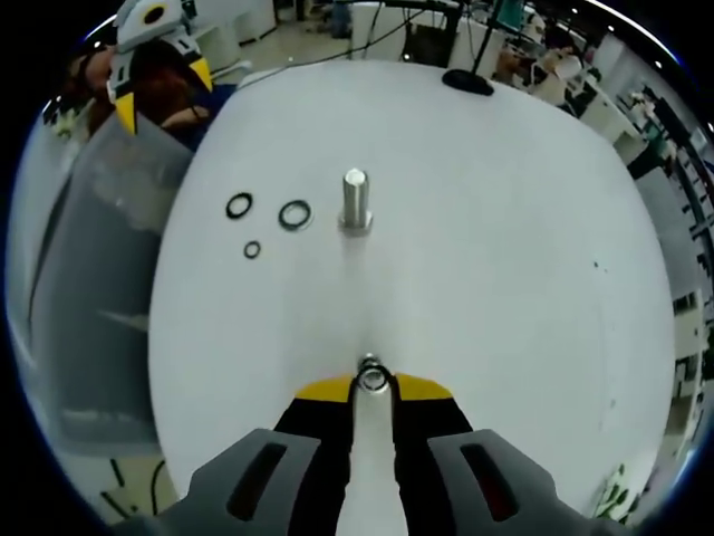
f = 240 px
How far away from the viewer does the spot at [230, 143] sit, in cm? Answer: 26.0 cm.
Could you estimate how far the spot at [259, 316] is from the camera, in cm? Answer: 19.0 cm.
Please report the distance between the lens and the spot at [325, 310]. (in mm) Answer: 194 mm.
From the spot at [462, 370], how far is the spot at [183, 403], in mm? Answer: 271 mm.
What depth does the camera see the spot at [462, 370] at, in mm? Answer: 181 mm.
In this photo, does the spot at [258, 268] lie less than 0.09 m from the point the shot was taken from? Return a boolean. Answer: False
